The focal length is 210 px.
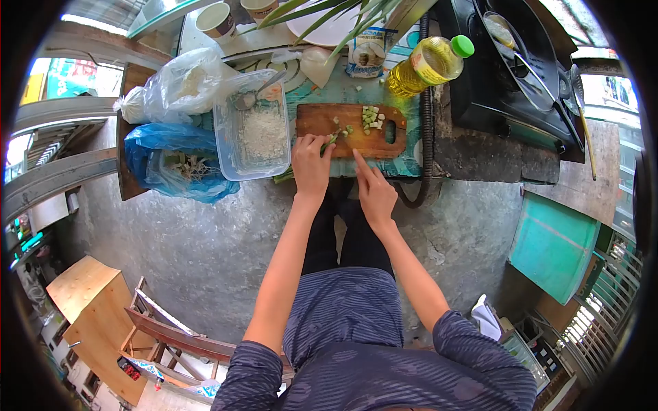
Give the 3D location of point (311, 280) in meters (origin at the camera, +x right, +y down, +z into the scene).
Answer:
(-0.045, 0.201, 0.518)

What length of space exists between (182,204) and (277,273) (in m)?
1.400

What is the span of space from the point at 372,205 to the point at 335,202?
2.762 ft

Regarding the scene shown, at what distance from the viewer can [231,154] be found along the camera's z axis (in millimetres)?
387

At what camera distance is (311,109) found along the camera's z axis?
0.398 m

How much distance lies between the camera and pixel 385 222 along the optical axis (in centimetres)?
40.7

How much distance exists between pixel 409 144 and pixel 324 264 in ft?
1.392

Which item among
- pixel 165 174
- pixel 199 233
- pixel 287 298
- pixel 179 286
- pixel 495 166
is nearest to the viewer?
pixel 287 298

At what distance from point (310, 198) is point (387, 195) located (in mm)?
162

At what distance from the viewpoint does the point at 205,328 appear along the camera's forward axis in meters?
1.666

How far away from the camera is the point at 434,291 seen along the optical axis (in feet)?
1.057

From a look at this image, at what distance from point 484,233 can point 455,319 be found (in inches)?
73.55

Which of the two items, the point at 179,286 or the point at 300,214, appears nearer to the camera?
the point at 300,214

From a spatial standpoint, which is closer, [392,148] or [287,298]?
[287,298]

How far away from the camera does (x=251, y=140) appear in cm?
40.7

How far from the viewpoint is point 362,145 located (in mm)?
427

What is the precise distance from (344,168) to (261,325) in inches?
13.59

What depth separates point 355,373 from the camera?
18.6cm

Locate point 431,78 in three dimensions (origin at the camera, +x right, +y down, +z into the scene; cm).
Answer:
(16.1, -19.5, 26.0)

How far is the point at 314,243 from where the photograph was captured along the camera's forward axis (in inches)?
27.20

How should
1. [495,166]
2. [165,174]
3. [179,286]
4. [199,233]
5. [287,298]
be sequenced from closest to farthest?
[287,298] → [165,174] → [495,166] → [199,233] → [179,286]

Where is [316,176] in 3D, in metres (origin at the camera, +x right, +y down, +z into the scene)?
(-0.022, -0.043, 0.356)
